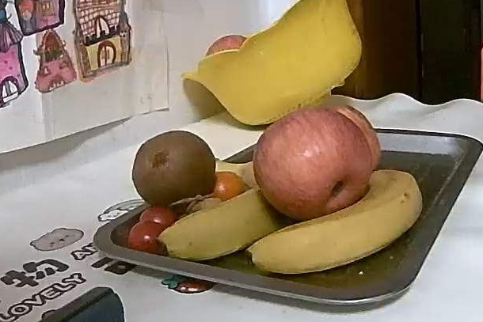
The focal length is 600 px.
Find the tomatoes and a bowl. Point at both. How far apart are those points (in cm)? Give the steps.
Tomatoes: at (148, 227), depth ≈ 35.3 cm
Bowl: at (285, 69), depth ≈ 59.5 cm
Difference across the image ≈ 14.8 cm
Depth difference = 59.5 - 35.3 = 24.2 cm
Distance = sqrt(difference across the image^2 + depth difference^2) = sqrt(14.8^2 + 24.2^2) = 28.4 cm
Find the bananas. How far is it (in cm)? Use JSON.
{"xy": [340, 231], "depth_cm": 32.5}
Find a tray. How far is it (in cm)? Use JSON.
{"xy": [429, 229], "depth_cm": 34.6}
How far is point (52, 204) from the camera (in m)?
0.452
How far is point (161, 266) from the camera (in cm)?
31.7
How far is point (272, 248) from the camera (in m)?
0.320
